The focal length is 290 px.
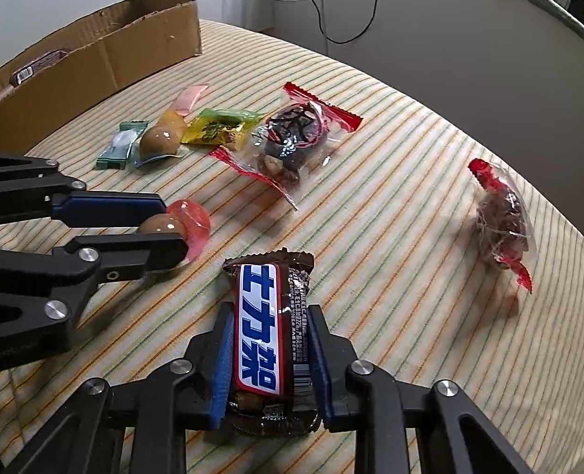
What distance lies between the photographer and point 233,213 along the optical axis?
0.154 m

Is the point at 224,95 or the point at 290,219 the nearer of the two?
the point at 290,219

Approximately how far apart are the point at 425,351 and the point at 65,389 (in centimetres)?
17.7

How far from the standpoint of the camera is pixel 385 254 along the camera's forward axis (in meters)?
0.148

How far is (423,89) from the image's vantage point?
499 mm

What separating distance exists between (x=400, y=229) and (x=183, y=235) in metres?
0.116

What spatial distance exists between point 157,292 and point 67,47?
36.8cm

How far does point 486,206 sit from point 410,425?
0.131 metres

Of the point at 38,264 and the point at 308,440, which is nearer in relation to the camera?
the point at 38,264

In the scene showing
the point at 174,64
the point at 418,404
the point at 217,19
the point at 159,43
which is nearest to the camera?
the point at 418,404

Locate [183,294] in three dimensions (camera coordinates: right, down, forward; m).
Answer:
(-0.051, 0.027, 0.129)

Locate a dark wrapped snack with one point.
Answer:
(40, 63)

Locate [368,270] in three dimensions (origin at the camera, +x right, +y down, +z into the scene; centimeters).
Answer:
(3.9, 1.7, 14.3)

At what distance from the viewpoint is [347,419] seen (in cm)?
6.6

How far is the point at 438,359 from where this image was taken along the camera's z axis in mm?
120

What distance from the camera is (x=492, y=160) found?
0.199 meters

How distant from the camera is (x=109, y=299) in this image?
0.121m

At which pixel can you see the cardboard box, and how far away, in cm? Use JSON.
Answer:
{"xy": [87, 60], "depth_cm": 16.2}

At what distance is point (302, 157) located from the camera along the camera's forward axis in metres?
0.153
